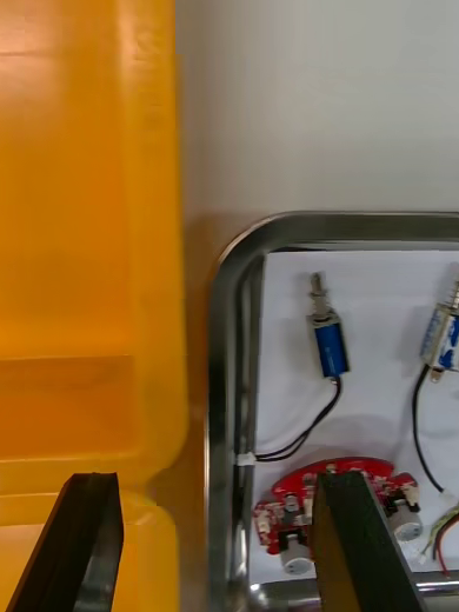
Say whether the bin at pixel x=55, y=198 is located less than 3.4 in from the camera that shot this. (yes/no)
No
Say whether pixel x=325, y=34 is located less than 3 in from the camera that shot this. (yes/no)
No
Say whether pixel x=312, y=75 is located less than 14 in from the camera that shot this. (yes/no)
Yes
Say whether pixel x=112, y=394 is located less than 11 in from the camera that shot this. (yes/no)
Yes
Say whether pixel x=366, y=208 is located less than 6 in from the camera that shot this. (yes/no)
No
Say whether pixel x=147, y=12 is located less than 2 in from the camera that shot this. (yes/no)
No
